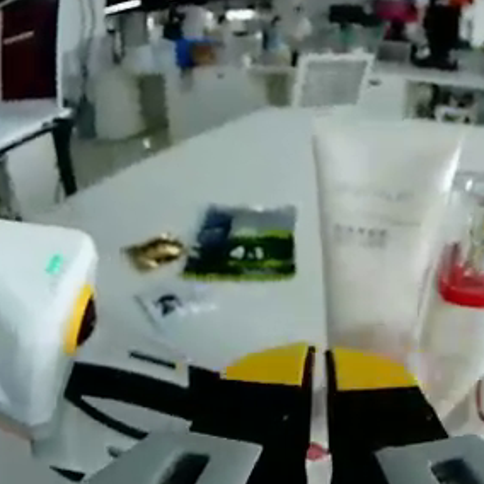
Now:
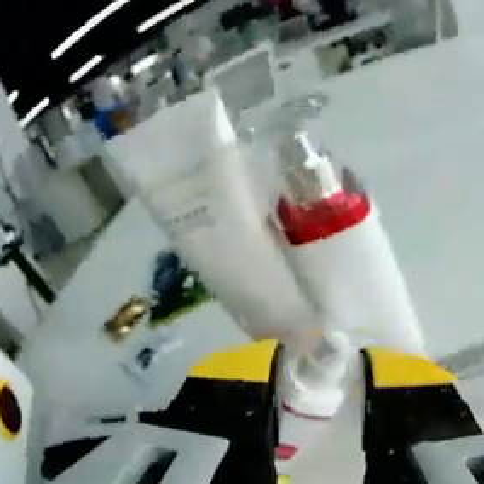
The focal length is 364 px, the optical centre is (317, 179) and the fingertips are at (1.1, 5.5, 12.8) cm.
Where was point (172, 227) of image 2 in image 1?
[341, 233]
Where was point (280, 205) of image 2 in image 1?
[450, 263]
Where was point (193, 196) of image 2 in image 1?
[378, 217]
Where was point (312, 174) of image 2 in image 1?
out of view
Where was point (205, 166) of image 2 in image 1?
[408, 198]
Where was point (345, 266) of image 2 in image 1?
[473, 337]
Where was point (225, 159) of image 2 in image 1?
[433, 203]
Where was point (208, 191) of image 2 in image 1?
[397, 221]
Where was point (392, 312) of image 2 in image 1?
[472, 381]
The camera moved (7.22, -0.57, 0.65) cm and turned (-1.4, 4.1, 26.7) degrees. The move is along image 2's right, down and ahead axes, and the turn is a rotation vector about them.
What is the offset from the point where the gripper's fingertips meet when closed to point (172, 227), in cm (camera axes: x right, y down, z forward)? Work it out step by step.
In image 1: (341, 233)
Lens distortion: small
Without the rotation = (341, 233) rotated by (1.4, -4.1, -26.7) degrees = (335, 214)
Disparity in x = 335 - 172 = 163 px
Pixels from centre = 335 - 317 = 18 px
Depth = (focal length × move right - pixels from centre × move ahead) / disparity = (364 × 7.22 - 18 × 0.65) / 163 = (2628.08 - 11.7) / 163 = 2616.38 / 163 = 16.1 cm
Right of the camera ≈ -6.8 cm
Down from the camera ≈ 2.3 cm
Offset = (right, down, depth) - fingertips = (-6.8, 2.3, 16.1) - (1.1, 5.5, 12.8) = (-7.9, -3.2, 3.3) cm
Is that point where the fingertips would close? no
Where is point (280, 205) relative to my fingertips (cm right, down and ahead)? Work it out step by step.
In image 1: (450, 263)
Lens distortion: noticeable, but triangulation still works here
Without the rotation = (450, 263) rotated by (1.4, -4.1, -26.7) degrees = (442, 191)
Disparity in x = 442 - 280 = 162 px
Pixels from centre = 442 - 317 = 125 px
Depth = (focal length × move right - pixels from centre × move ahead) / disparity = (364 × 7.22 - 125 × 0.65) / 162 = (2628.08 - 81.25) / 162 = 2546.83 / 162 = 15.7 cm
Right of the camera = (x - centre x) × depth / focal length = (280 - 317) × 15.7 / 364 = -1.6 cm
Down from the camera = (y - centre y) × depth / focal length = (205 - 179) × 15.7 / 364 = 1.1 cm
Offset = (right, down, depth) - fingertips = (-1.6, 1.1, 15.7) - (1.1, 5.5, 12.8) = (-2.7, -4.4, 2.9) cm
Is that point where the fingertips would close? no
